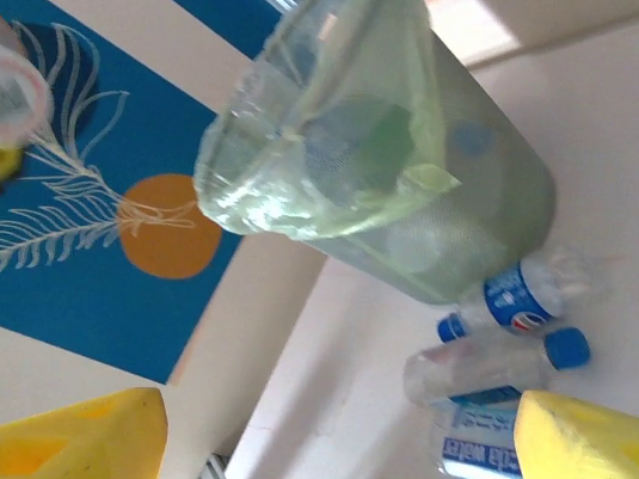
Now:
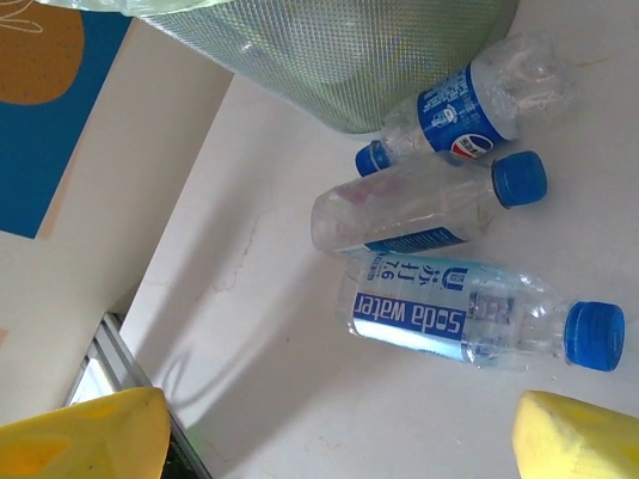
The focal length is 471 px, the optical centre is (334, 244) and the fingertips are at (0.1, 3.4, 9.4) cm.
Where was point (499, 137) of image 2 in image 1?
[548, 315]
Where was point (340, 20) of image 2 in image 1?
[425, 234]
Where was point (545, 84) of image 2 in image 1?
[579, 279]
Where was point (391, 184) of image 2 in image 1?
[466, 350]
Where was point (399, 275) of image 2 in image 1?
[477, 423]
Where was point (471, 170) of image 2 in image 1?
[528, 340]
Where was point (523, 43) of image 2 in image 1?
[559, 250]
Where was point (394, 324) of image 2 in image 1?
[476, 464]
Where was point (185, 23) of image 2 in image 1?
[323, 241]
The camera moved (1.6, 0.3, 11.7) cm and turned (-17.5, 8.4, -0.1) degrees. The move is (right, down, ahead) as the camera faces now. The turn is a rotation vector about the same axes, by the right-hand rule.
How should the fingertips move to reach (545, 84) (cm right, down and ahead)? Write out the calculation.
Match in image 1: (579, 279)
Lens distortion: small
Corrected for the turn = (579, 279) rotated by (17.5, -8.4, 0.1) degrees = (501, 136)
Parallax in y = 136 - 84 = 52 px
Pixels from centre = 136 - 244 = -108 px
Depth = (focal length * move down - pixels from centre * move ahead) / parallax = (471 * 0.3 - (-108) * 11.7) / 52 = (141.3 - (-1263.6)) / 52 = 1404.9 / 52 = 27.0 cm
Right of the camera ≈ 12.2 cm
Down from the camera ≈ -9.3 cm
From the fingertips = (right, down, depth) - fingertips = (12.2, -9.3, 27.0) - (0.1, 3.4, 9.4) = (12.1, -12.7, 17.6) cm
Between the fingers? no
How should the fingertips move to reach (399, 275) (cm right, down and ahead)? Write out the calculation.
Match in image 1: (477, 423)
Lens distortion: small
Corrected for the turn = (477, 423) rotated by (17.5, -8.4, 0.1) degrees = (397, 268)
Parallax in y = 268 - 275 = -7 px, too small to triangulate
Depth ≈ 28.2 cm
Right of the camera = (x - centre x) * depth / focal length = (399 - 334) * 28.2 / 471 = 3.9 cm
Down from the camera = (y - centre y) * depth / focal length = (275 - 244) * 28.2 / 471 = 1.9 cm
From the fingertips = (right, down, depth) - fingertips = (3.9, 1.9, 28.2) - (0.1, 3.4, 9.4) = (3.8, -1.5, 18.8) cm
Between the fingers? no
